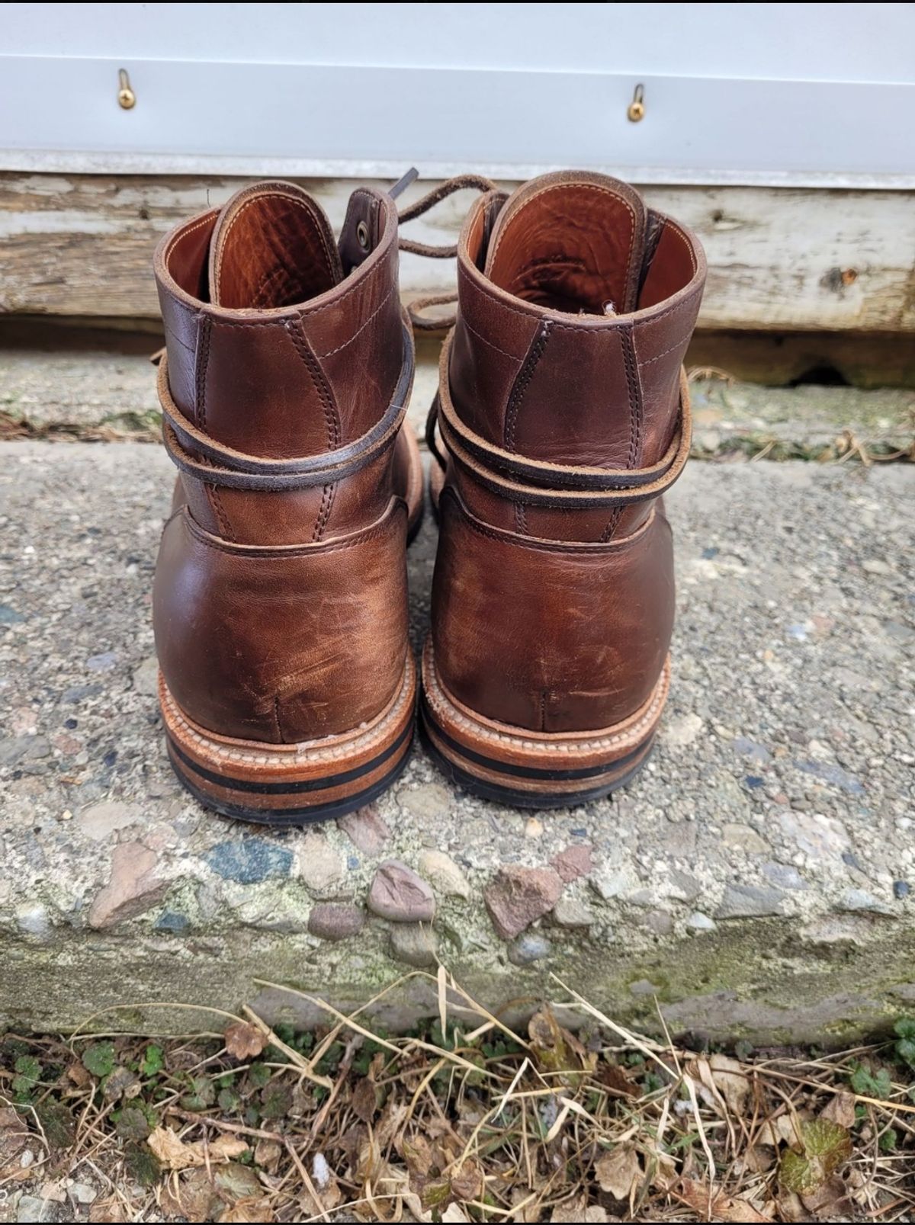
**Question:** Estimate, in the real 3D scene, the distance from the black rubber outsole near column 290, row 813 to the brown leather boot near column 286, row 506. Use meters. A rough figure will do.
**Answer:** about 0.10 meters

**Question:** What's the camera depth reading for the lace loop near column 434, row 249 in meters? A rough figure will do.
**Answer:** about 0.40 meters

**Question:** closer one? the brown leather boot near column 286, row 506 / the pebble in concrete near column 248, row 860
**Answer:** the brown leather boot

